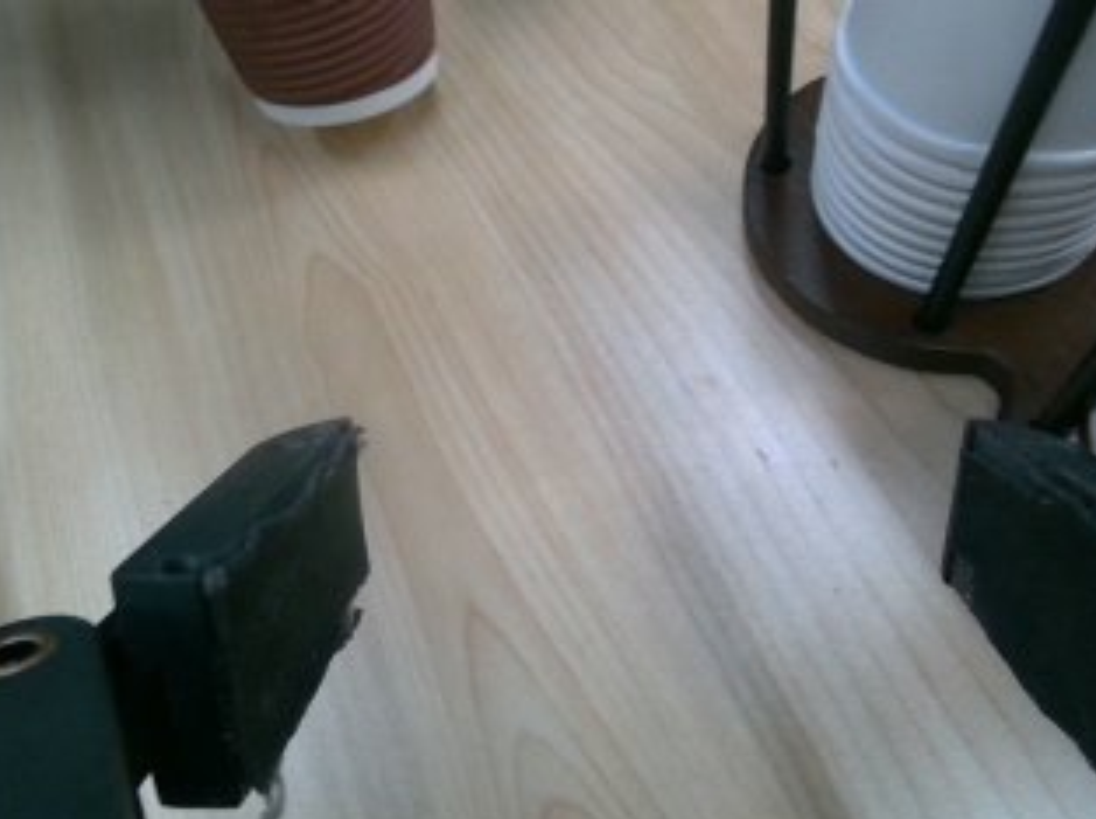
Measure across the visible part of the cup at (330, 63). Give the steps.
Physical size ≈ 5.9 cm
Opposite edges: (232, 63), (435, 63)
Size in the image = 435 - 232 = 203 px
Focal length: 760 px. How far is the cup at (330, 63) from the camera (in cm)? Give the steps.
Depth = focal length · physical size / size in the image = 760 · 5.9 / 203 = 22.1 cm
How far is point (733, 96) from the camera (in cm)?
24.7
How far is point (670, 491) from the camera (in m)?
0.188
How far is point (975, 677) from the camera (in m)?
0.160
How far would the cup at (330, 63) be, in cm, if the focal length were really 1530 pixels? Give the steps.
Depth = focal length · physical size / size in the image = 1530 · 5.9 / 203 = 44.5 cm
